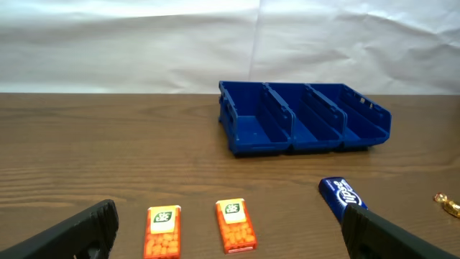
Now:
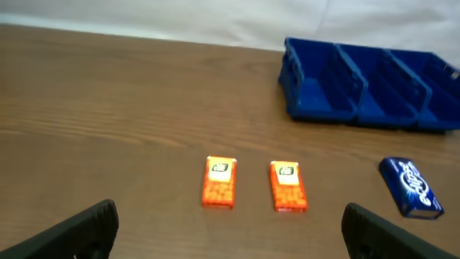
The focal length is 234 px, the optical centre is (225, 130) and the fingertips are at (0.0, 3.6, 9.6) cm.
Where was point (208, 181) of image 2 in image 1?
[150, 235]
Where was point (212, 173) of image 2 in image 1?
[154, 225]
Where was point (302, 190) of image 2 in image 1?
[250, 225]
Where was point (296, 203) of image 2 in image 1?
[245, 241]
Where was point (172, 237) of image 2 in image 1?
out of view
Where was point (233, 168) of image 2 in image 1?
[177, 215]
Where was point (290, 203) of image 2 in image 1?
[239, 242]
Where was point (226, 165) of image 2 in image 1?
[170, 214]
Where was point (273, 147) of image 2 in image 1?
[218, 187]
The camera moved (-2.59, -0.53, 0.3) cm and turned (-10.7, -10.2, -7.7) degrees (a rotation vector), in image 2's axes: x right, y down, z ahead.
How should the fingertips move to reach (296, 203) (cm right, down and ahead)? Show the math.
Same point in image 1: (245, 241)
Lens distortion: small
With the camera's turn undone = (245, 241) rotated by (10.7, 10.2, 7.7) degrees = (273, 198)
Parallax in x = 273 - 296 = -23 px
Pixels from centre = 273 - 225 = 48 px
Depth = (focal length × move right - pixels from centre × move ahead) / parallax = (234 × (-2.59) - 48 × 0.3) / (-23) = (-606.06 - 14.4) / (-23) = -620.46 / (-23) = 27.0 cm
Right of the camera ≈ 8.3 cm
Down from the camera ≈ 8.6 cm
Offset = (right, down, depth) - fingertips = (8.3, 8.6, 27.0) - (0.0, 3.6, 9.6) = (8.3, 5.0, 17.4) cm
If I closed now, would that point be between the fingertips? no
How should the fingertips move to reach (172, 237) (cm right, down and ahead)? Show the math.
Same point in image 1: out of view, so can't triangulate
Depth ≈ 24.1 cm
Right of the camera ≈ -5.4 cm
Down from the camera ≈ 11.2 cm
Offset = (right, down, depth) - fingertips = (-5.4, 11.2, 24.1) - (0.0, 3.6, 9.6) = (-5.4, 7.6, 14.5) cm
If I closed now, would that point be between the fingertips? no
